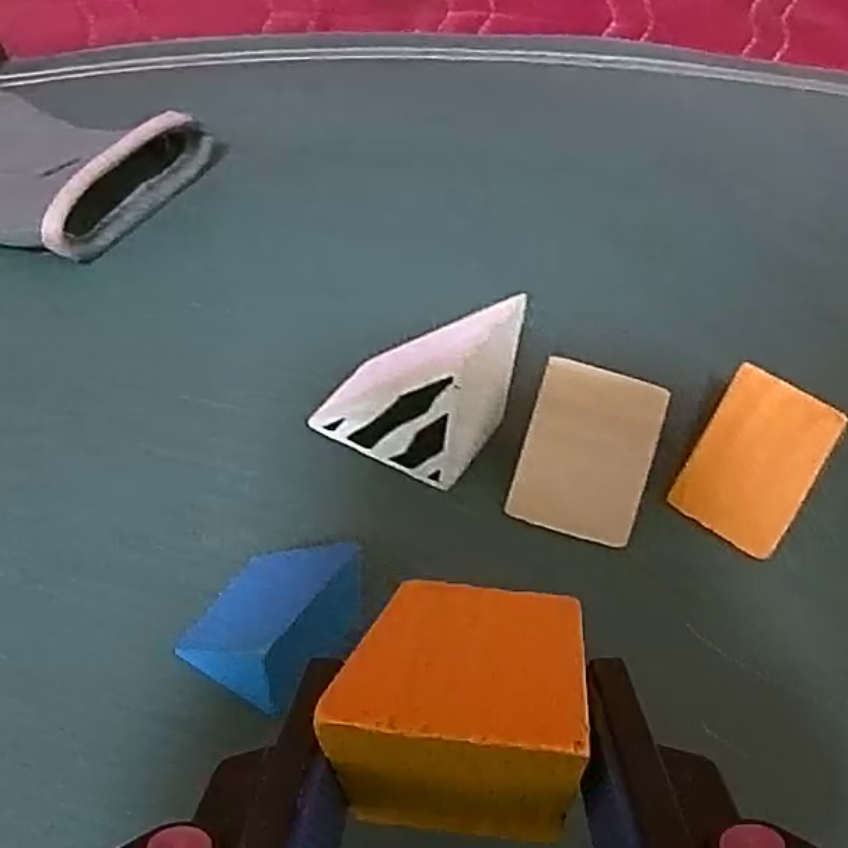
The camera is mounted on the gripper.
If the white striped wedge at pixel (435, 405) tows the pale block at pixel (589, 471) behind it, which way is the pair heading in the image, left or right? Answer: left
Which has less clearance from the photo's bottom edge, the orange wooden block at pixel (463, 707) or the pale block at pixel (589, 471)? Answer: the orange wooden block
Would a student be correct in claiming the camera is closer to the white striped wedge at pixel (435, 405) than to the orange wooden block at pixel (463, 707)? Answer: no
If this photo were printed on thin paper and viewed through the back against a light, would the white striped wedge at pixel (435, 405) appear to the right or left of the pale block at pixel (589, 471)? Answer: right
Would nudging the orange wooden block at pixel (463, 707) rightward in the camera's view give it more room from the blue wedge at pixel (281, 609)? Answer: yes
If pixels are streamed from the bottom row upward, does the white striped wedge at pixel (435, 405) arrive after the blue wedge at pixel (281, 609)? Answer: yes
